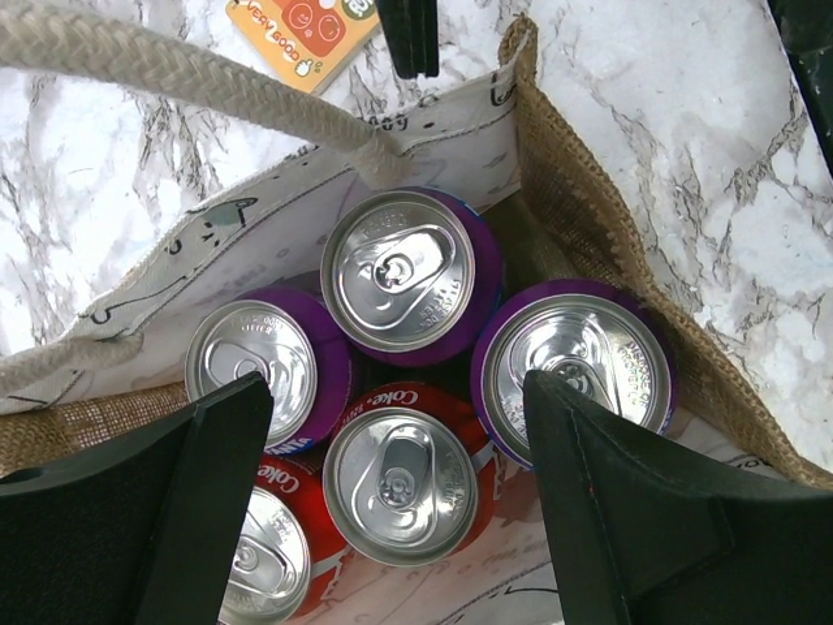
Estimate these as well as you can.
**What's the straight-line gap from fingertip to the orange card @ 302,31? Reply in plain English.**
Roughly 24.1 centimetres.

**Could you estimate how far the red Coke can @ 401,486 is from the fingertips of the gripper? Reply in plain English.**
About 4.2 centimetres from the red Coke can @ 401,486.

